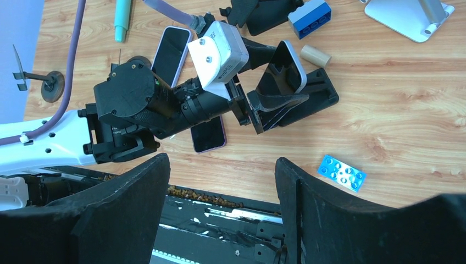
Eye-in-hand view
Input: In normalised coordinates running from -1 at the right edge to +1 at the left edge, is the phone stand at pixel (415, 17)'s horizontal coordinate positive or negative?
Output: Negative.
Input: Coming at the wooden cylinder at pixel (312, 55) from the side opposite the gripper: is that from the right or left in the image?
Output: Right.
